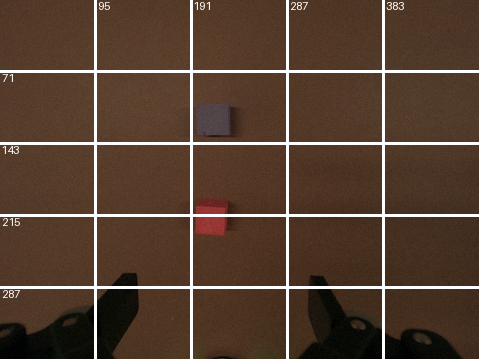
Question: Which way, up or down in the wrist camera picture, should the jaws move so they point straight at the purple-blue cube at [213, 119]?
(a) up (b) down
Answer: a

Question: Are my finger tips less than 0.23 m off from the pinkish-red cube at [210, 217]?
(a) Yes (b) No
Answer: b

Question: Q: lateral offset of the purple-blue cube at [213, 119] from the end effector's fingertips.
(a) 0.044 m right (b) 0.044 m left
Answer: b

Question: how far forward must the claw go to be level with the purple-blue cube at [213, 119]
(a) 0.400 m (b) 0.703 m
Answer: a

